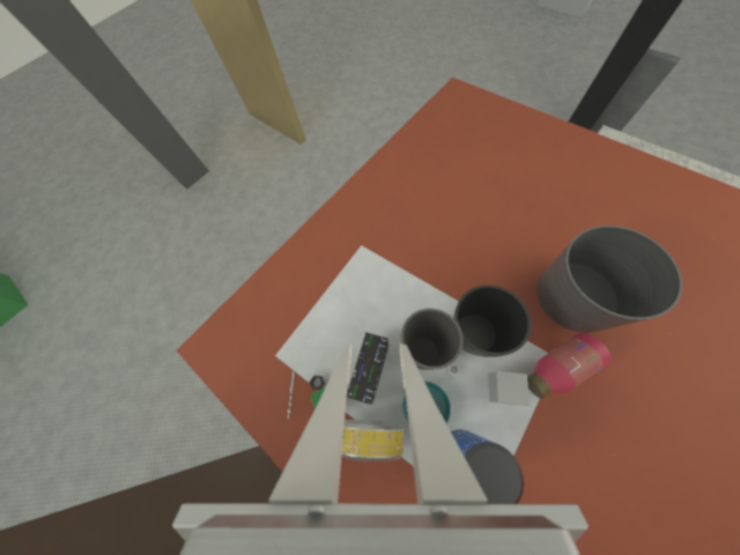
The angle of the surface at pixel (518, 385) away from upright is 90 degrees.
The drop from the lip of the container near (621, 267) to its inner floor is 9cm.
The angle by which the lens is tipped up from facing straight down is 24 degrees.
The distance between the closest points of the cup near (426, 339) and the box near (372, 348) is 2cm.
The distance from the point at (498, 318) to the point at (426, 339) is 11cm.
